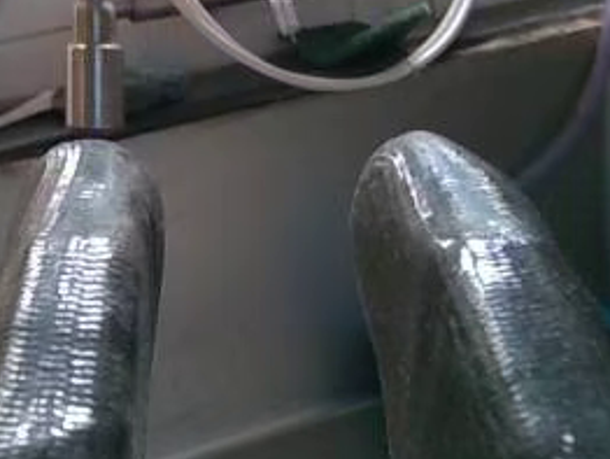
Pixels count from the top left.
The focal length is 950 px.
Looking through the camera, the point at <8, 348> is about 6.3 cm away.
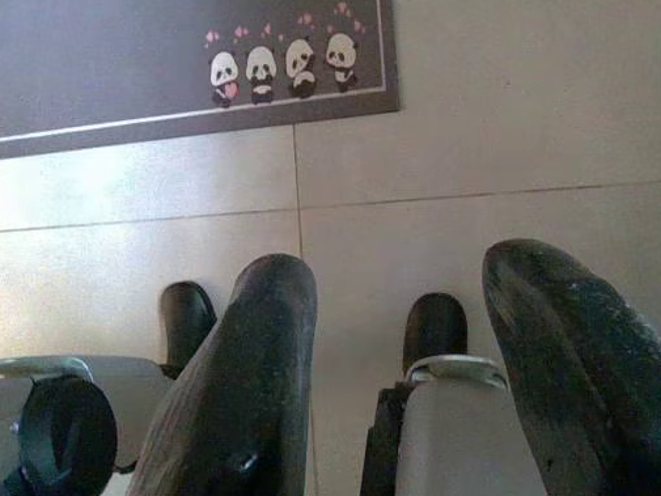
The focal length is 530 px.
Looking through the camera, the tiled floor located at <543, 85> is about 58.2 cm away.
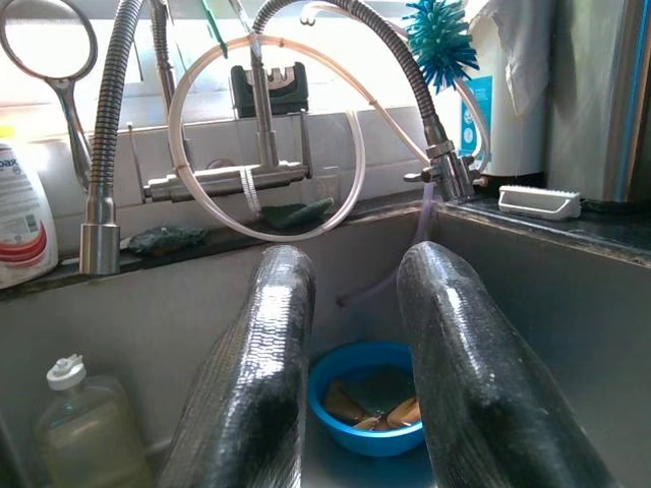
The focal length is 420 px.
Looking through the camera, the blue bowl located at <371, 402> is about 47.9 cm away.
